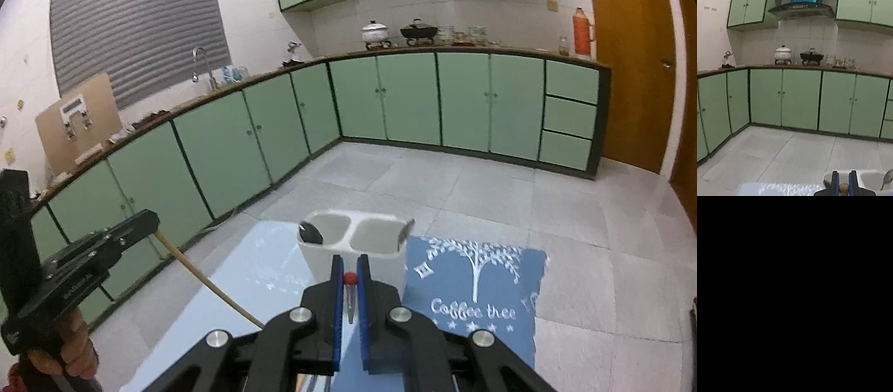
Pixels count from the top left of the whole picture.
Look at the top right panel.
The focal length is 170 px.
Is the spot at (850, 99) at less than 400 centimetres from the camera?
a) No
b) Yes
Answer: b)
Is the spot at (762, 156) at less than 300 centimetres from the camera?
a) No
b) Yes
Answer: b)
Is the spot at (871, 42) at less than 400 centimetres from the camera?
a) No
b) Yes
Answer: b)
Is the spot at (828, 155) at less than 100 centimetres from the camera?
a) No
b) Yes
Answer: a)
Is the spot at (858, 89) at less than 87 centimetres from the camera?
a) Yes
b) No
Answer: b)
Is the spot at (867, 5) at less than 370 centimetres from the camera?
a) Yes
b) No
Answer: a)
